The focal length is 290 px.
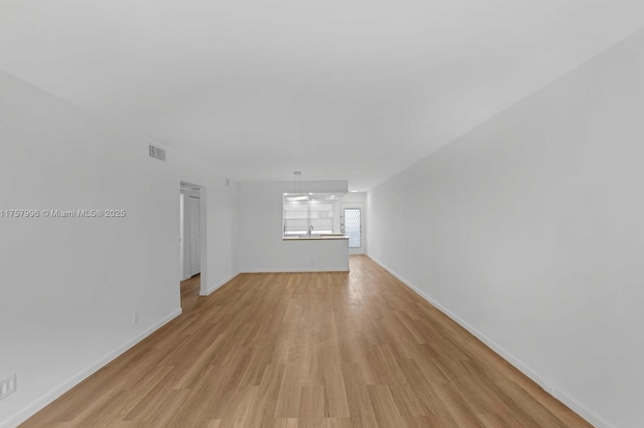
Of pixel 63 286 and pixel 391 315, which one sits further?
pixel 391 315

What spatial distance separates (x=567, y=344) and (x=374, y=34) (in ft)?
8.58

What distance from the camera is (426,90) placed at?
238 cm

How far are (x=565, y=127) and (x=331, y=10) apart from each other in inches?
78.5

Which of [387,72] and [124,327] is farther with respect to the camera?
[124,327]

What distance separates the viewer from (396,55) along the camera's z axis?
1.85 meters

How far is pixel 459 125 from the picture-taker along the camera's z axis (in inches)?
131

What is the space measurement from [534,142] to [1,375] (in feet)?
14.5

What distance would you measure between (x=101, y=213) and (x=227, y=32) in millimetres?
2336

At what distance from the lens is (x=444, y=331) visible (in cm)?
363

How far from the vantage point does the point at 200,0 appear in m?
1.38

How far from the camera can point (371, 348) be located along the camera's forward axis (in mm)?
3190

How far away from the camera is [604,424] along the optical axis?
1865 millimetres

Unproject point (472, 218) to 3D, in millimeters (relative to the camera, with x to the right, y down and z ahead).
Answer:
(1877, 58, 3552)

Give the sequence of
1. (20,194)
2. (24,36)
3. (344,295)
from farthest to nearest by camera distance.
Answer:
(344,295)
(20,194)
(24,36)

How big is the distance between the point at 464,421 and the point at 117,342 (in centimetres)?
333

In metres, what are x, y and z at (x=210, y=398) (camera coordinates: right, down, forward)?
(-0.90, 1.49, 2.33)

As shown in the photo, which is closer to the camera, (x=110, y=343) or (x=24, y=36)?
(x=24, y=36)

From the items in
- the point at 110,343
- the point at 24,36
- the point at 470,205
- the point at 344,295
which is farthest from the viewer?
the point at 344,295

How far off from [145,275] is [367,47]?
3.53m

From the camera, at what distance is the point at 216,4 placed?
140 centimetres

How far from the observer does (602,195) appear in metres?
1.90

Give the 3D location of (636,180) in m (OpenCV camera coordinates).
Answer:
(1.89, -0.20, 1.70)
